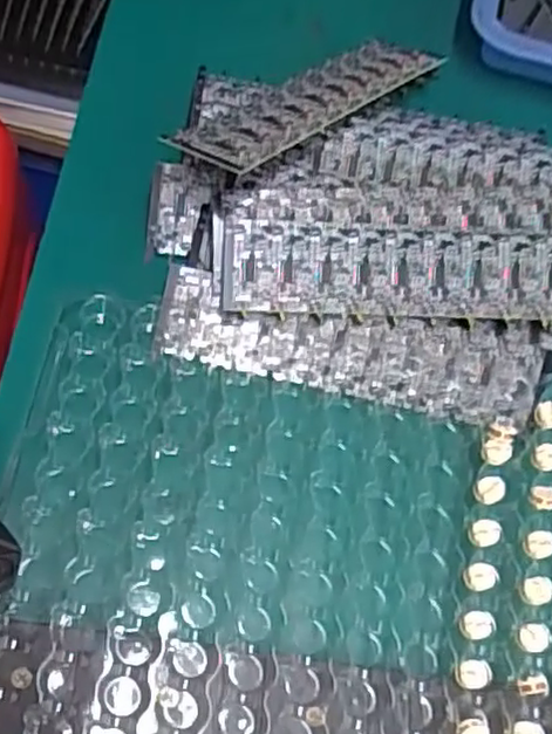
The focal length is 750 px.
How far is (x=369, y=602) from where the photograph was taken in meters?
0.281

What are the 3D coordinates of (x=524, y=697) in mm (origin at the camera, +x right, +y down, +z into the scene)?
(88, 119, 274)

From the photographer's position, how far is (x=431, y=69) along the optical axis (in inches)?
16.70

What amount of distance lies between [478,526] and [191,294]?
0.149 meters

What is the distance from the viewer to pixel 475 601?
289 mm

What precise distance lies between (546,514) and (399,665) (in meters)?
0.084

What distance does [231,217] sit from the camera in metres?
0.335

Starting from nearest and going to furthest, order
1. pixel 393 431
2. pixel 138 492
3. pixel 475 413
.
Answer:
pixel 138 492 → pixel 393 431 → pixel 475 413

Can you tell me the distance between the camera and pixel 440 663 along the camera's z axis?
0.274m

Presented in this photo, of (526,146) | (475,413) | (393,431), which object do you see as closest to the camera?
(393,431)

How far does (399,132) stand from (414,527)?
0.183 m

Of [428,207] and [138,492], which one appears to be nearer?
[138,492]

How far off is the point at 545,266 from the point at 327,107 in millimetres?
114

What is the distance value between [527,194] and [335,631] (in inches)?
8.13

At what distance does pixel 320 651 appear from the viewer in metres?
0.269

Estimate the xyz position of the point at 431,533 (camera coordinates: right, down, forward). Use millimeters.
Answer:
(58, 65, 297)

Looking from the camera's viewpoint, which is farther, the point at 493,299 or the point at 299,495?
the point at 493,299

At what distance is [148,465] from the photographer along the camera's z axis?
0.939 ft

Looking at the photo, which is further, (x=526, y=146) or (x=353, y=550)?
(x=526, y=146)

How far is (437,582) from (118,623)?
12.0cm

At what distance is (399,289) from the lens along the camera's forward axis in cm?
34.3

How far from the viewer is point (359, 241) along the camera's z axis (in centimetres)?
34.4

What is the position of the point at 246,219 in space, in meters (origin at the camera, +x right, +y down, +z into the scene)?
(-0.015, -0.058, 0.336)
